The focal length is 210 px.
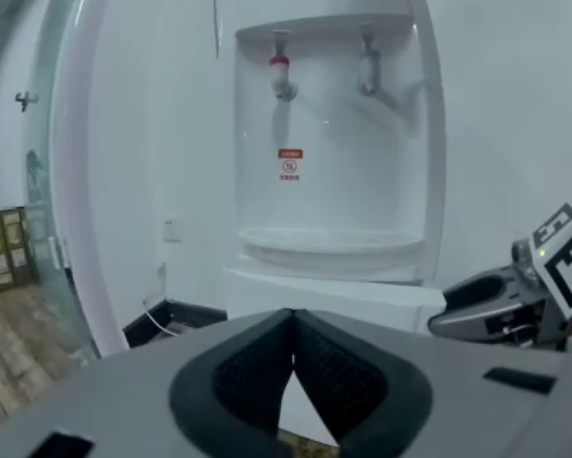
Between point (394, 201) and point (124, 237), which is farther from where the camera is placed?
point (124, 237)

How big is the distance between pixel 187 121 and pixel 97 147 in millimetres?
267

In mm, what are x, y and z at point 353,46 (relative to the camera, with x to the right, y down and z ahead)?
(91, -241, 222)

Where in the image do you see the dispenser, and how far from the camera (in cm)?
(324,126), 26.5 cm

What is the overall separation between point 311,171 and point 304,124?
6.6 cm

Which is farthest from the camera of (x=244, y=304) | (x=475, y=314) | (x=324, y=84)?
(x=244, y=304)

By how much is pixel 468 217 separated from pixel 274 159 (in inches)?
21.21

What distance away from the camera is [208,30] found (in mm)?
478

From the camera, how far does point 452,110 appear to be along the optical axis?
418 mm

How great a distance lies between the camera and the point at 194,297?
713 mm

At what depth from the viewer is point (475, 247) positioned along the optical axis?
0.486 metres

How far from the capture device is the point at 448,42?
367mm

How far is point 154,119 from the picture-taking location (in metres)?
0.584

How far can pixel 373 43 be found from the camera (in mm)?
213

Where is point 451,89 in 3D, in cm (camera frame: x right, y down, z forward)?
(43.0, -34.9, 40.4)

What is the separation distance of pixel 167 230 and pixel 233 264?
1.581ft

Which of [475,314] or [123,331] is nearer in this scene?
[475,314]

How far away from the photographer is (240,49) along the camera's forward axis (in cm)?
23.9
